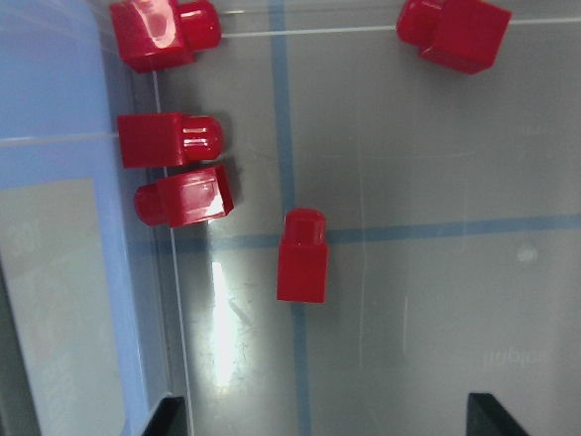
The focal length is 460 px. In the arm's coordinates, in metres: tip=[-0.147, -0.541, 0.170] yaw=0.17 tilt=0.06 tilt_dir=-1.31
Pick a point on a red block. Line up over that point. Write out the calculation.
Red block: at (303, 253)
Spot straight below the gripper: (308, 295)
Offset right in the picture ≈ -0.003 m
Offset up in the picture ≈ 0.027 m
Picture right, in the arm's axes = (cos(yaw), sin(yaw)) = (cos(0.17), sin(0.17)) = (0.986, 0.169)
Picture up, in the arm's axes = (-sin(yaw), cos(yaw)) = (-0.169, 0.986)
Move = offset right × picture right + offset up × picture up = -0.003 × (0.986, 0.169) + 0.027 × (-0.169, 0.986) = (-0.008, 0.026) m
Target = tip + move = (-0.147, -0.541) + (-0.008, 0.026) = (-0.155, -0.515) m
Length of the move = √((-0.008)² + 0.026²) = 0.027 m
Lined up to begin with (within 0.02 m)? 0.027 ≥ 0.02, so no
